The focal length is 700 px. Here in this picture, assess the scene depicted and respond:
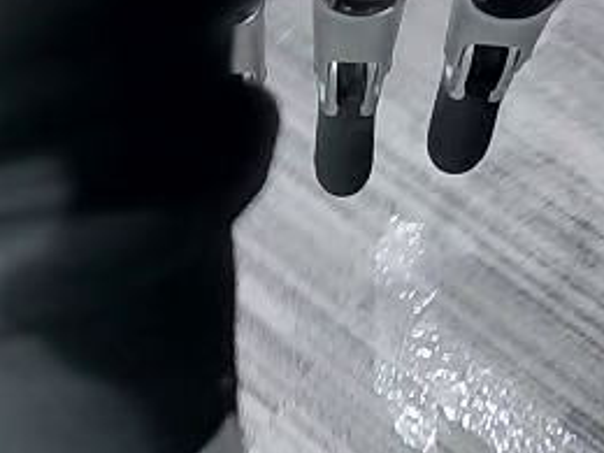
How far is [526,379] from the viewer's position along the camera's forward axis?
0.562m

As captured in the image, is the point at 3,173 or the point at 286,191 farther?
the point at 286,191

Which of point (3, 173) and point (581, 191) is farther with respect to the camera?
point (581, 191)

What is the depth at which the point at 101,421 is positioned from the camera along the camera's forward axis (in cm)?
6.6

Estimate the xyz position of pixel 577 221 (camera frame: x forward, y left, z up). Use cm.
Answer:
(56.9, -22.1, 0.3)

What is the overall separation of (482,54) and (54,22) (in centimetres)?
9.4

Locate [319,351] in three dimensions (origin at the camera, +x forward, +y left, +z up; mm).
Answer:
(622, -16, -113)

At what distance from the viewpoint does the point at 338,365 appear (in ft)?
2.016

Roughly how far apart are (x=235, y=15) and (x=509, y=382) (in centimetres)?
55.6

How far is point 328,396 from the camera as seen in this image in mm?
612

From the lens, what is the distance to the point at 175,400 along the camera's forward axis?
0.223ft

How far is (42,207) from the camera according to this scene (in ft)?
0.178

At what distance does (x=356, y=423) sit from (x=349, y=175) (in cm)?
46.3

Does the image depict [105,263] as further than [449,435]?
No

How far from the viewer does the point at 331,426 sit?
60.9 cm

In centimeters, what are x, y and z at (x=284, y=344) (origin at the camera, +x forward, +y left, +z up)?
(63.4, 1.6, -10.9)

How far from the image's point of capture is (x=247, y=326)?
2.135 feet

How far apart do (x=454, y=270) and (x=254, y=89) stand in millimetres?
548

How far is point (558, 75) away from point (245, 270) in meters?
0.318

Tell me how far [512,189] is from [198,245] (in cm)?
55.7

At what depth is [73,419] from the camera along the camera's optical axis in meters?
0.065
